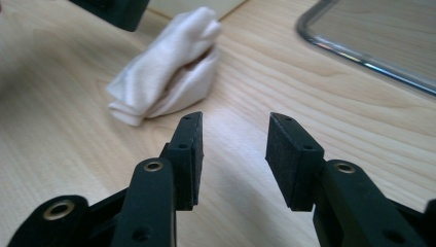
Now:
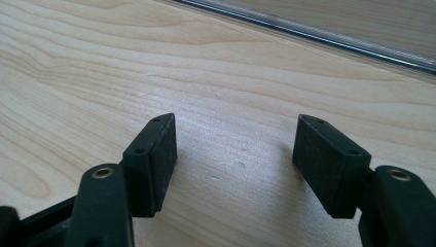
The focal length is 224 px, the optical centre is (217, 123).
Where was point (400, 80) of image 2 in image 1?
out of view
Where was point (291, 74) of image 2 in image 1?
out of view
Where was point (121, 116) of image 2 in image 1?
hidden
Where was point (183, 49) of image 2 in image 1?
[421, 140]
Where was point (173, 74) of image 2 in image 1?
[418, 168]
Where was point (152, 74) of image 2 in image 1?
[394, 162]
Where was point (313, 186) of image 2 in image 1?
on the gripper
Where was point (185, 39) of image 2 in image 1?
[419, 127]
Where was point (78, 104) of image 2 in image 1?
hidden
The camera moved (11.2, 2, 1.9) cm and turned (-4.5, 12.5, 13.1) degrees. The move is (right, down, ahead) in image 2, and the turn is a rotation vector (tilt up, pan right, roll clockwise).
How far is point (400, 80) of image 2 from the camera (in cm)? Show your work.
Match in image 1: out of view, so can't triangulate
Estimated depth ~ 12.9 cm
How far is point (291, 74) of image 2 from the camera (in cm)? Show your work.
Match in image 1: out of view, so can't triangulate
Estimated depth ~ 13.1 cm
